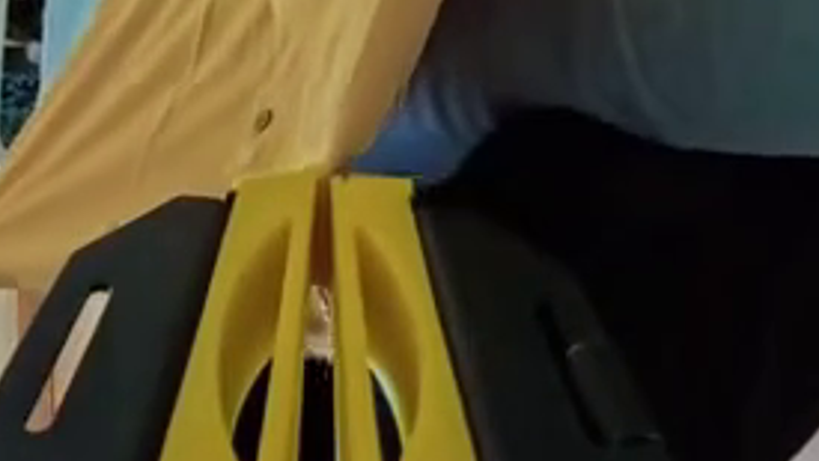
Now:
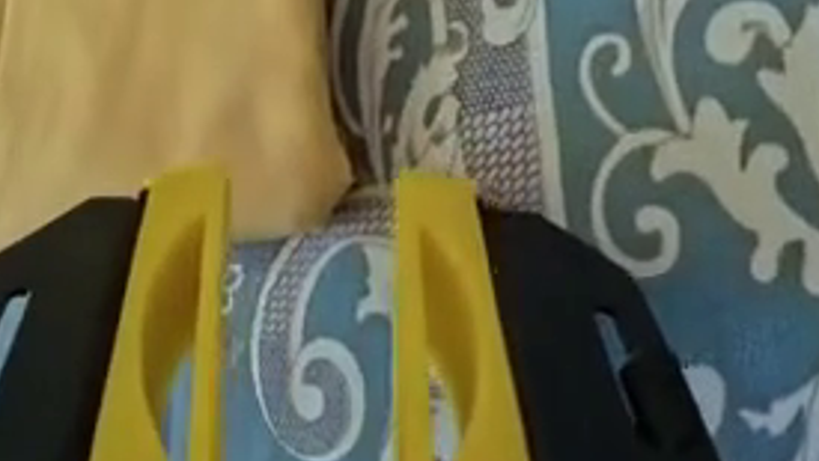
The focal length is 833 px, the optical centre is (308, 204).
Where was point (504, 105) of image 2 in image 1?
out of view
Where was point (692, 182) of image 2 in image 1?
out of view
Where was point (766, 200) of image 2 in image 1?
out of view
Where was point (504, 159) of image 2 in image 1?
out of view
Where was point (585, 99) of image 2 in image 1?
out of view
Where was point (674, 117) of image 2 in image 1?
out of view
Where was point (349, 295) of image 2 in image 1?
out of view
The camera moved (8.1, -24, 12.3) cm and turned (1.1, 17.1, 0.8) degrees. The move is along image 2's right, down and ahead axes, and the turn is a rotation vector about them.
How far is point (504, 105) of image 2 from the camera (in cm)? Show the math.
In image 1: out of view, so can't triangulate
Depth by eye ~ 20.5 cm
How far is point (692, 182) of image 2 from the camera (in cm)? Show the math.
In image 1: out of view, so can't triangulate
Depth by eye ~ 16.9 cm
